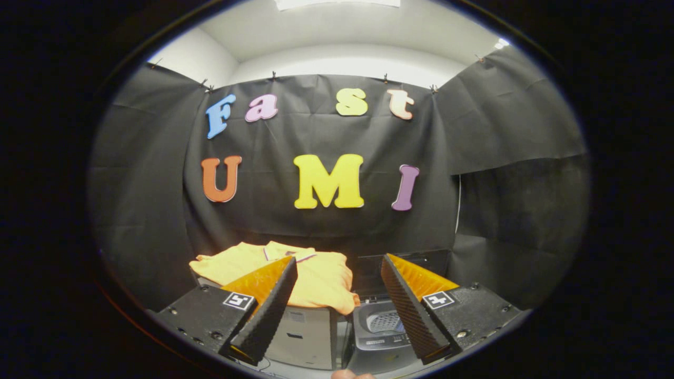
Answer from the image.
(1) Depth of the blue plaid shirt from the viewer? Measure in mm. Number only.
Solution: Not found
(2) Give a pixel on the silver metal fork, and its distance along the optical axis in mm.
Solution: Not found
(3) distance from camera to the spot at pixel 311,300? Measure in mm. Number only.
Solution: 262
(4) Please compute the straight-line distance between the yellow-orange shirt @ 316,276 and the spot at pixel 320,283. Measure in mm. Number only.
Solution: 32
